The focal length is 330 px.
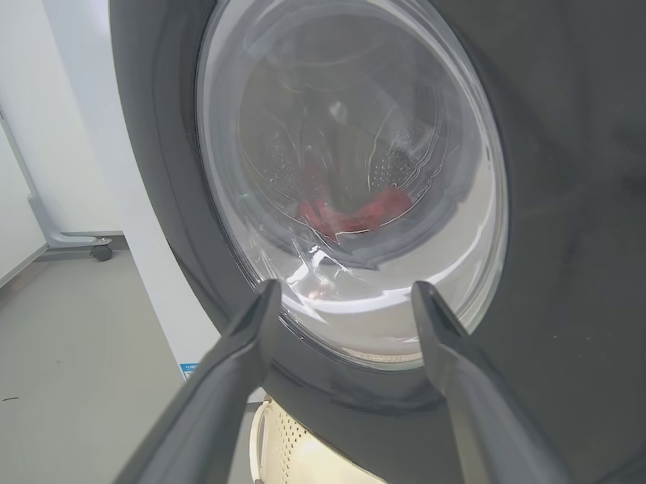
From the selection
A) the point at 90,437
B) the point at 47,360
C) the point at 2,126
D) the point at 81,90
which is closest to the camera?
the point at 81,90

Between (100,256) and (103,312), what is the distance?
331 mm

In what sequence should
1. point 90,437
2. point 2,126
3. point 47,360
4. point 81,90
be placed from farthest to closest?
point 2,126 → point 47,360 → point 90,437 → point 81,90

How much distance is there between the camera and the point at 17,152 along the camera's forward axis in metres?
0.988

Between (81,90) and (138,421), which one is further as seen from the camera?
(138,421)

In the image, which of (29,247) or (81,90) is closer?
(81,90)

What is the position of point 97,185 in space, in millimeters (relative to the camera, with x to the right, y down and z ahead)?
(-681, -171, 1048)

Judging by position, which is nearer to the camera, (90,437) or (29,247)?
(90,437)

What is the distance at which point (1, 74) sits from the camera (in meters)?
0.890

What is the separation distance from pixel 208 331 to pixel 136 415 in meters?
0.272

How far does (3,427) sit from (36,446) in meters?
0.098

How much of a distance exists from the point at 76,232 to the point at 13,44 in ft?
1.771

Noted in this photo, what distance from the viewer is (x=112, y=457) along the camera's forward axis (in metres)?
0.527

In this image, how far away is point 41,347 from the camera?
2.540 feet

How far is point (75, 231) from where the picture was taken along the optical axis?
1121 millimetres

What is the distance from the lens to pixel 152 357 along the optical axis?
726mm

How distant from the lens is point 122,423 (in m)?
0.583

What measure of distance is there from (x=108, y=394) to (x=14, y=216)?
0.697 metres

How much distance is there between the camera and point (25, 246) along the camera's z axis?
3.399ft

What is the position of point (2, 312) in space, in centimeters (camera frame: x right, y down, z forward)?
(-86.1, 18.9, 90.7)

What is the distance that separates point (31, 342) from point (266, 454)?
729 mm

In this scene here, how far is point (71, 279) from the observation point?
104.0 centimetres

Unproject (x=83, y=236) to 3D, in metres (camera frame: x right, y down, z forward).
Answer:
(-0.790, -0.015, 1.137)
